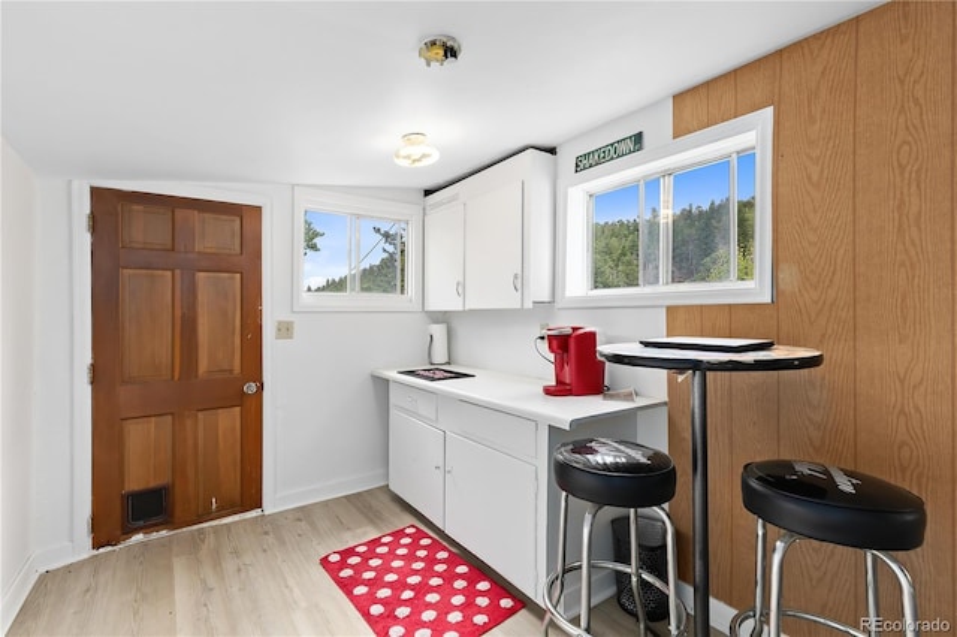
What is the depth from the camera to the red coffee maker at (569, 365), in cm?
211.3
